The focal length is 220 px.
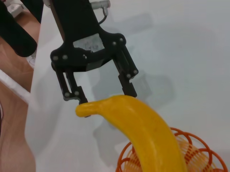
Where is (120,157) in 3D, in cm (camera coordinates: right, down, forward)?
(0.3, 8.4, 25.7)

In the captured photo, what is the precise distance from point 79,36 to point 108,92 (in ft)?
0.497

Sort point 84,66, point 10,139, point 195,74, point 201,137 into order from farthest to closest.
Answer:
point 10,139, point 195,74, point 201,137, point 84,66

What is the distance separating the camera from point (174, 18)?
44.5cm

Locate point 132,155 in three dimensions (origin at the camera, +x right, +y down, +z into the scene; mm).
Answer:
(19, 84, 264)

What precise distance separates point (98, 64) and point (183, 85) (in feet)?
0.560

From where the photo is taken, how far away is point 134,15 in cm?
46.7

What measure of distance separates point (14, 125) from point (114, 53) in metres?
1.194

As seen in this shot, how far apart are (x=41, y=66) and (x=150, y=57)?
205 millimetres

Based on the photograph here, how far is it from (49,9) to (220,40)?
1.237 ft

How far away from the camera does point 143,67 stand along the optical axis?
1.251 feet

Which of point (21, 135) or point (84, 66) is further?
point (21, 135)

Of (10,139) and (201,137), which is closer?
(201,137)

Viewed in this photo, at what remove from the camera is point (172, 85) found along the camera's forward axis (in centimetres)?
35.2

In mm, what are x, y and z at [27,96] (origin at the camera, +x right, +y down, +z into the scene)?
(-502, 57, 1226)

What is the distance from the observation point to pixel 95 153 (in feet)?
0.993

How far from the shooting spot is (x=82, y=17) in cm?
22.4

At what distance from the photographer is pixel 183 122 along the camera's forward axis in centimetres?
31.3

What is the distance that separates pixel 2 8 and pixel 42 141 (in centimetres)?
107.6

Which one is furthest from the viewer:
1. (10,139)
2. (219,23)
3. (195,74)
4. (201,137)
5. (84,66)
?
(10,139)

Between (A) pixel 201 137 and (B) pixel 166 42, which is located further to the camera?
(B) pixel 166 42

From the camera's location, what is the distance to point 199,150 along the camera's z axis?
0.255 m

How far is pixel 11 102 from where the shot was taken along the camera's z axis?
1338 mm
